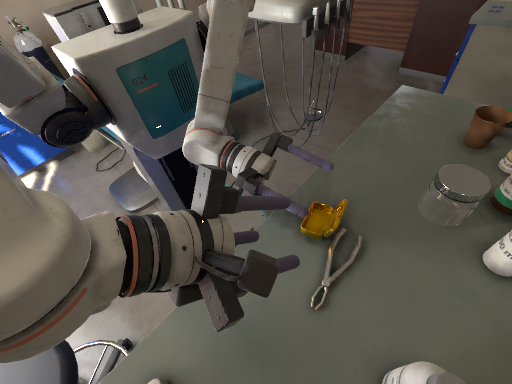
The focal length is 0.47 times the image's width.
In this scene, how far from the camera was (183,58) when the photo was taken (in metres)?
0.632

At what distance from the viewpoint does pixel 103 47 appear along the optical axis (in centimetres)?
52.0

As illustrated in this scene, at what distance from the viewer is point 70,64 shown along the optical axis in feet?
1.776

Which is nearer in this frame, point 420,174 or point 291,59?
point 420,174

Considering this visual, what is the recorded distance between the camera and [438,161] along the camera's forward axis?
586 mm

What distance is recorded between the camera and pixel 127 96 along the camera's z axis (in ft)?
1.920

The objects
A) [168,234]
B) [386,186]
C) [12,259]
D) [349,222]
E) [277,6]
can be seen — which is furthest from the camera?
[277,6]

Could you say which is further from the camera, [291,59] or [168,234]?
[291,59]

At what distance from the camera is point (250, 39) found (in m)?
3.687

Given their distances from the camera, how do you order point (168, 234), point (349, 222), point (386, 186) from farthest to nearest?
point (386, 186) → point (349, 222) → point (168, 234)

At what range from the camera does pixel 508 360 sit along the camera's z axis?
34.2 centimetres

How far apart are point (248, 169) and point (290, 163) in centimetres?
148.5

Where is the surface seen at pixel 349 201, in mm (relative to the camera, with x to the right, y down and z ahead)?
(204, 21, 543)

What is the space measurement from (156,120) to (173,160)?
0.355 metres

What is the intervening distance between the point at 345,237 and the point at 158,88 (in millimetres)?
558

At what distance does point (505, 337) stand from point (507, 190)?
255 millimetres

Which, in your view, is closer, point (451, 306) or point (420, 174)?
point (451, 306)

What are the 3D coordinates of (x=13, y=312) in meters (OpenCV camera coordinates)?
(-0.117, 0.058, 0.120)

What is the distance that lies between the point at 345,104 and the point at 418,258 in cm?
215.6

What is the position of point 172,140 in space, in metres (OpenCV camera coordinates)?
(-0.242, -0.149, 0.721)

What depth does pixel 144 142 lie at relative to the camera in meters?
0.678

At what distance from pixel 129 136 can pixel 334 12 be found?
1.015 m

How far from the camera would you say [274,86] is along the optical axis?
8.835 ft
